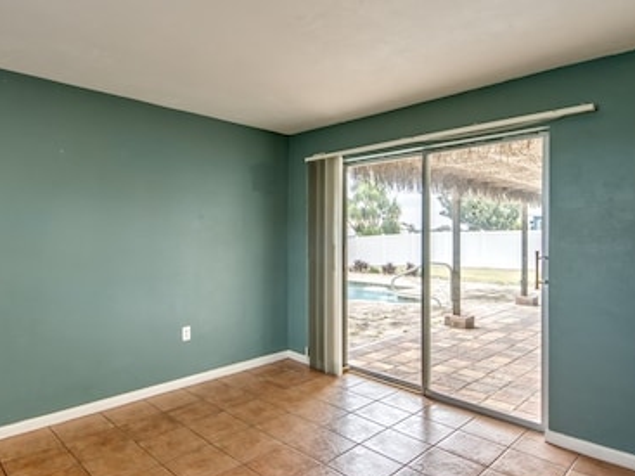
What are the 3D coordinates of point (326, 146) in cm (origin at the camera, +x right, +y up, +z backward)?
(8, 92, -428)

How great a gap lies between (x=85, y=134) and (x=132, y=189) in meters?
0.53

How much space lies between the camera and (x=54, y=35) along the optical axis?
228cm

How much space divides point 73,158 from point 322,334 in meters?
2.63

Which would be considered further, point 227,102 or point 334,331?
point 334,331

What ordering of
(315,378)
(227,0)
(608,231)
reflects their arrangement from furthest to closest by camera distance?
(315,378) > (608,231) > (227,0)

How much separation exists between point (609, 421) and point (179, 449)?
2.61 meters

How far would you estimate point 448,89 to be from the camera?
3.19 metres

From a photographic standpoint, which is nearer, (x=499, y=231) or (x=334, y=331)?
(x=499, y=231)

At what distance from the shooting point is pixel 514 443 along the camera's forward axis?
9.27 feet

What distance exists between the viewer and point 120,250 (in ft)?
11.0

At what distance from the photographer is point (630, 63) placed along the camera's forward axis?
101 inches

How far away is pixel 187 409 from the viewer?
129 inches

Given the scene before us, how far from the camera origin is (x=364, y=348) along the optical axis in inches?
181

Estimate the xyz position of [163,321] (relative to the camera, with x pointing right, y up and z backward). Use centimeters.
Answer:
(-131, -70, -361)

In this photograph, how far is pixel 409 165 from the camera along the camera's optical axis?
380 cm

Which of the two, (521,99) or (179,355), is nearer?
(521,99)

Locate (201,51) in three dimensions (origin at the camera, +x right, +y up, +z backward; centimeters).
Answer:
(-69, 110, -249)

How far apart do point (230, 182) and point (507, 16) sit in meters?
2.71

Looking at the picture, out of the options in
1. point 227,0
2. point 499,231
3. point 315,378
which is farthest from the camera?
point 315,378

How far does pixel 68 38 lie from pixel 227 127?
1.83m

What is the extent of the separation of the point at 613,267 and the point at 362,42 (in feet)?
6.51

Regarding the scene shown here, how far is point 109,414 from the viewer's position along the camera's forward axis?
3.17 meters
